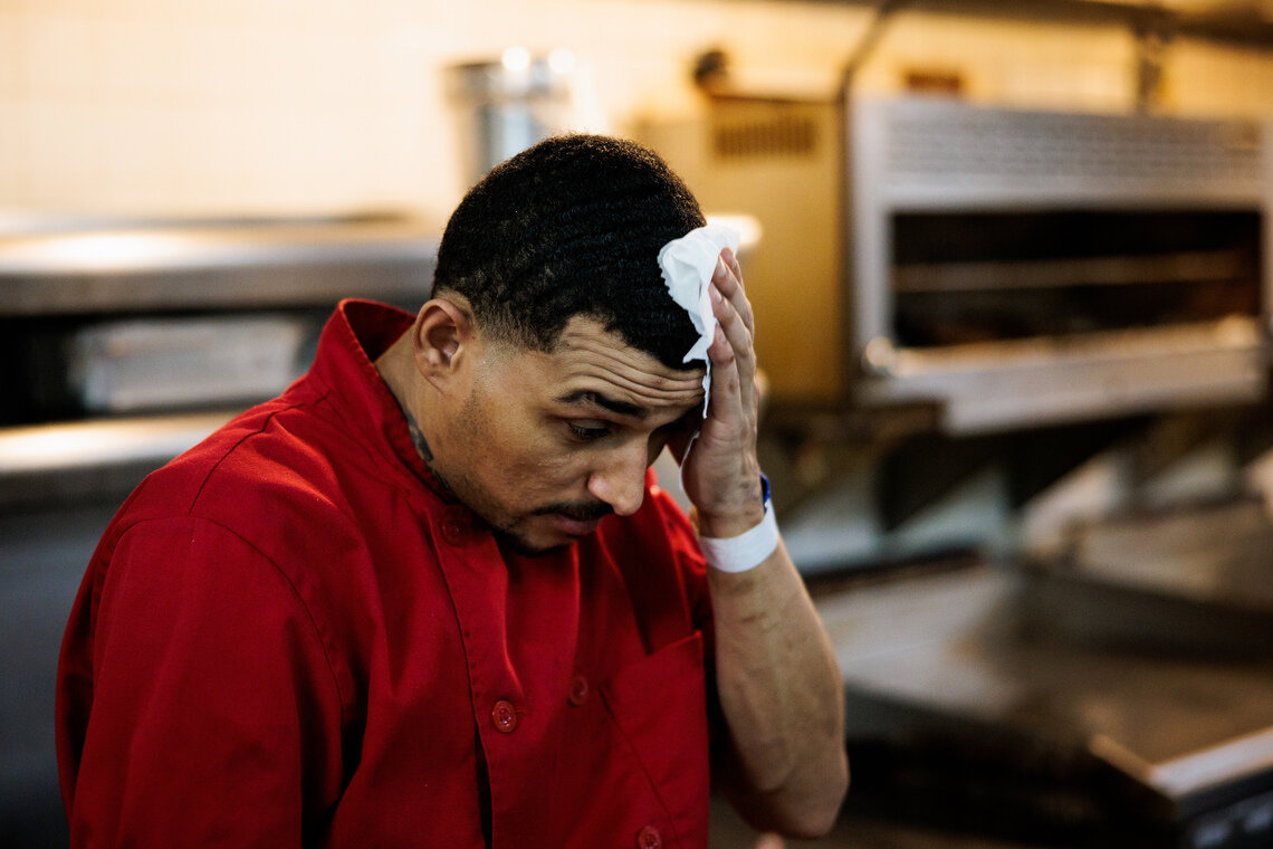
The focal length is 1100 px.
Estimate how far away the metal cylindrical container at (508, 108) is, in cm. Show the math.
Edges: (469, 61), (469, 185)
Physical size ≈ 21.5 cm
Size in pixels = 185 - 61 = 124 px
Distance from the camera = focal length × physical size / size in pixels = 1100 × 21.5 / 124 = 190.7 cm
